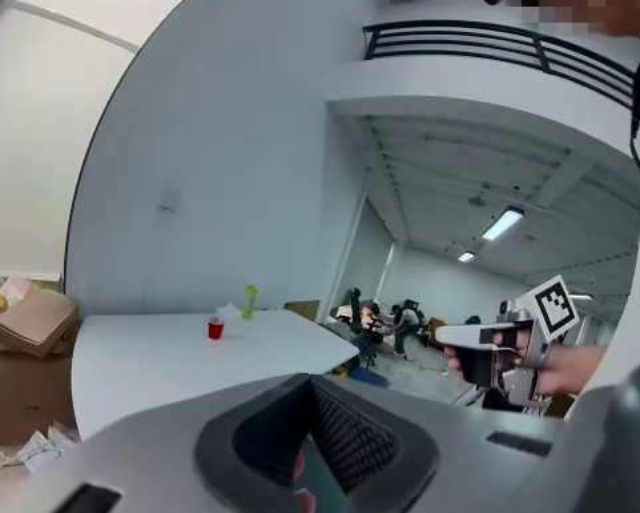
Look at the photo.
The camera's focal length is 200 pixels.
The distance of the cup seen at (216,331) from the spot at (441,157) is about 8.3 feet.
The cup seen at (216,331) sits 2.2 feet from the camera.
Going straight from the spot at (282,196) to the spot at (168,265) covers 2.6 feet.
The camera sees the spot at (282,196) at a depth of 4.2 feet.
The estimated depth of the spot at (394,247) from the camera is 17.5 feet.
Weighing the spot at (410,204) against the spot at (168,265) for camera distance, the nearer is the spot at (168,265).
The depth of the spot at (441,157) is 6.4 feet.
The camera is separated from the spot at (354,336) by 6.3 feet.
